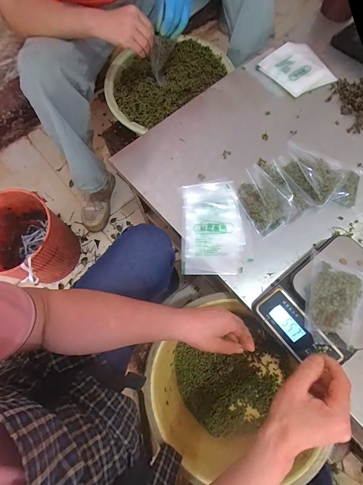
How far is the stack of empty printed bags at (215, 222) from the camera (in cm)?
48.9
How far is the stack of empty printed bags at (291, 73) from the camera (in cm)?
61.7
